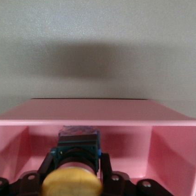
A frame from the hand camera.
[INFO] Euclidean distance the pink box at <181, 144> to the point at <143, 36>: 0.100 m.
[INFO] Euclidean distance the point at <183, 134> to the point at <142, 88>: 0.059 m.
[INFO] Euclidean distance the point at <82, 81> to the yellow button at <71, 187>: 0.098 m.
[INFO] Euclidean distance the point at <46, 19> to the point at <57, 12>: 0.012 m.
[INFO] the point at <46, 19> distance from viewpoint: 0.155 m.
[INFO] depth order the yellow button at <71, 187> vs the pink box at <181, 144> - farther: The pink box.
